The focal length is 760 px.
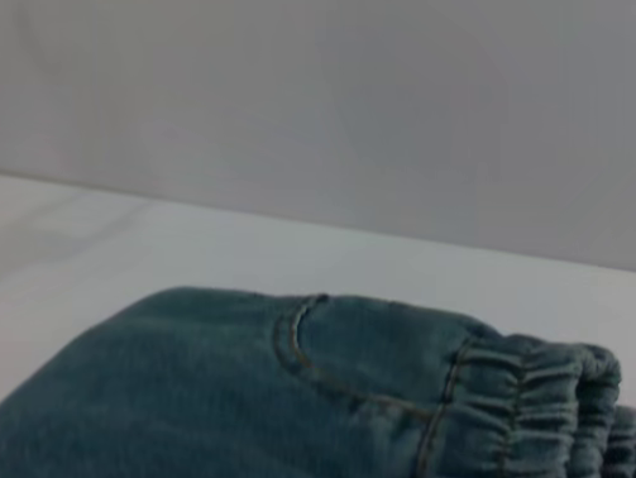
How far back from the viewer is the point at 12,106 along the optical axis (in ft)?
2.01

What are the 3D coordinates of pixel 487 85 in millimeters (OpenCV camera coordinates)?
(86, -78, 388)

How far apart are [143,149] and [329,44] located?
7.65 inches

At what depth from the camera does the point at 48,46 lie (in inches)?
21.70

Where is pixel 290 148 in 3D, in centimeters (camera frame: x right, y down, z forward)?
(-1.8, -5.7, 48.2)

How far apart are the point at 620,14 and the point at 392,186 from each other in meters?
0.16

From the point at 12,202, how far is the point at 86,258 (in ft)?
0.46

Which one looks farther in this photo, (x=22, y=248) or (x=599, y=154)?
(x=22, y=248)

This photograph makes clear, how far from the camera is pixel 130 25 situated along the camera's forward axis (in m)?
0.50

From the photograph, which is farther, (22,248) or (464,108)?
(22,248)

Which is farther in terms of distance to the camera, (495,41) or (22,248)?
(22,248)

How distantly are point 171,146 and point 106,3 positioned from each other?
102 mm

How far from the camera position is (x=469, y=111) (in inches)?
15.78

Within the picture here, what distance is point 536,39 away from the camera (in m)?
0.36

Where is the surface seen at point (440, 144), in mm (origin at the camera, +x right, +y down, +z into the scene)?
(68, -52, 421)

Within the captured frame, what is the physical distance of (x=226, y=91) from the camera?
1.589 ft

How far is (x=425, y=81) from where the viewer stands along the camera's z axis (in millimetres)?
405

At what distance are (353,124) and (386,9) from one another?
7.4 centimetres

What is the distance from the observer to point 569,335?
0.36 m

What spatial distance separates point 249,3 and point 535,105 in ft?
0.56

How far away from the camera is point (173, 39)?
484mm
